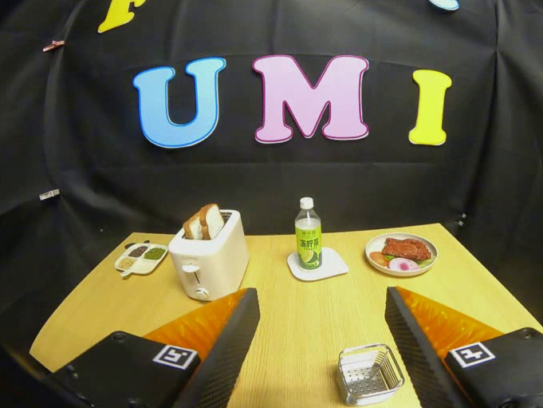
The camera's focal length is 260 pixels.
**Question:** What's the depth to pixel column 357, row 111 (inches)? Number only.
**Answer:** 29.4

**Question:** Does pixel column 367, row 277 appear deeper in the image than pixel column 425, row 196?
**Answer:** No

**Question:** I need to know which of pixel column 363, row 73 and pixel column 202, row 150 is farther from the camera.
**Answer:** pixel column 202, row 150

